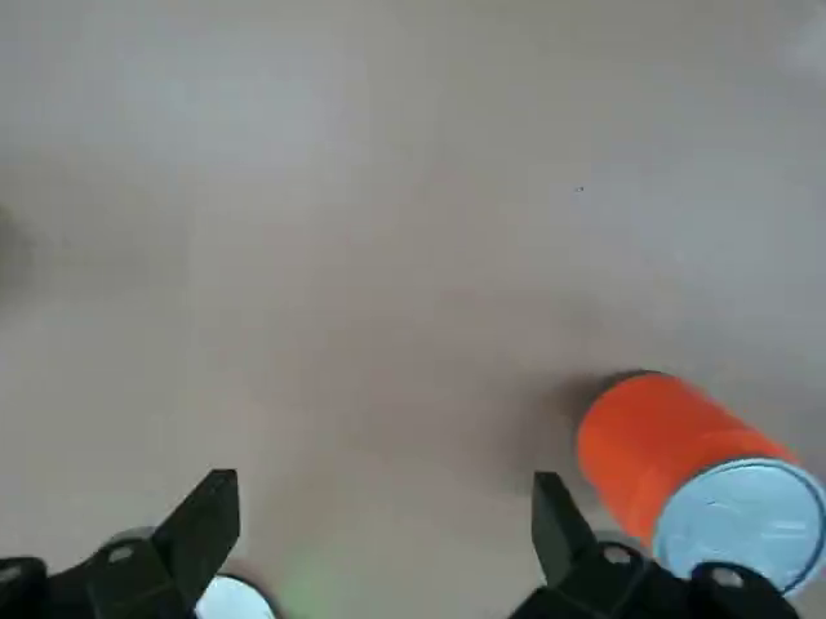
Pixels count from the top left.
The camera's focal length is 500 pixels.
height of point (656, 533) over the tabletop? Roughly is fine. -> Relative to the tabletop, the height of point (656, 533) is 8 inches.
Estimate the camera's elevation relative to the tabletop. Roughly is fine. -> The camera is 24 inches above the tabletop.
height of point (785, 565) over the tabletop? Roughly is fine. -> Relative to the tabletop, the height of point (785, 565) is 8 inches.
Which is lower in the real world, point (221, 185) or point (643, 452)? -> Of point (221, 185) and point (643, 452), point (221, 185) is lower.
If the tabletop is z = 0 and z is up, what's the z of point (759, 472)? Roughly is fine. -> Point (759, 472) is 8 inches above the tabletop.
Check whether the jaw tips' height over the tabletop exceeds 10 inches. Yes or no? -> Yes
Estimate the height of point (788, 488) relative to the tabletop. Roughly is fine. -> Measured up from the tabletop, point (788, 488) is at 8 inches.
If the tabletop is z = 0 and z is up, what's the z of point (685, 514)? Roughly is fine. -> Point (685, 514) is 8 inches above the tabletop.
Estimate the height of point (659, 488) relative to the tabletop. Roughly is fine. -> Measured up from the tabletop, point (659, 488) is at 7 inches.
